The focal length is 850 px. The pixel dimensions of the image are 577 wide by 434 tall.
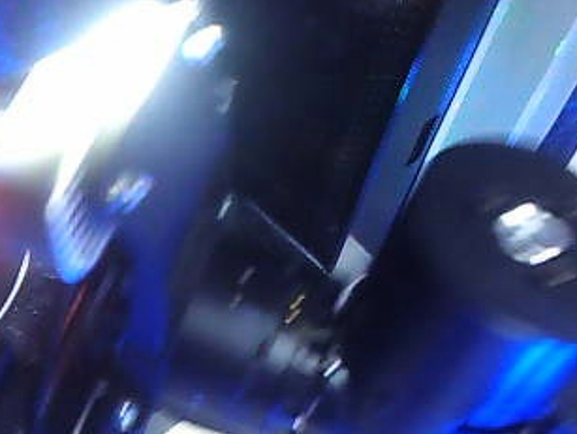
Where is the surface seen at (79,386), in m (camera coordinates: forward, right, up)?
(0.237, -0.058, -0.047)

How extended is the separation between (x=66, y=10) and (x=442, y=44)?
177mm

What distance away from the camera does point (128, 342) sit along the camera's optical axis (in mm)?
242

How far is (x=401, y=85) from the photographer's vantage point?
292 millimetres

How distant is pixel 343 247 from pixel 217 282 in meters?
0.129

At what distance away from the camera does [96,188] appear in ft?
0.578

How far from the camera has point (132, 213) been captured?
0.623ft

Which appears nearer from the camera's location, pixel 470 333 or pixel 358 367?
pixel 470 333

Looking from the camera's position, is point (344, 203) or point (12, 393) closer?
point (12, 393)

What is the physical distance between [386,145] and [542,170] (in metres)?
0.097

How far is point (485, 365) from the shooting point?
200mm

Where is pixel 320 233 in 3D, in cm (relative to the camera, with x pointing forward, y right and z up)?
(35.5, 1.3, -0.7)

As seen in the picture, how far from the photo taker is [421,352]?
0.212 metres

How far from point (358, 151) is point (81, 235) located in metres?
0.160

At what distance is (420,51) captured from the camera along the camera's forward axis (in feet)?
0.917

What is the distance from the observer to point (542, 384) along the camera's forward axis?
200mm

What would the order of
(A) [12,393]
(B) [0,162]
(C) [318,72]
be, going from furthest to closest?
(C) [318,72], (A) [12,393], (B) [0,162]

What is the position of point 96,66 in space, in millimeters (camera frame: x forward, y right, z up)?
(183, -41, 32)

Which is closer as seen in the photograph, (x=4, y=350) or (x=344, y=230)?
(x=4, y=350)

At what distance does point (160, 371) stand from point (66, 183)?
9.0cm

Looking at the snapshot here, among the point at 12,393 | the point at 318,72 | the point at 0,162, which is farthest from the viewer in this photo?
the point at 318,72

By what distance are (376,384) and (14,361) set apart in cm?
9.8

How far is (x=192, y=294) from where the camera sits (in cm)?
23.8
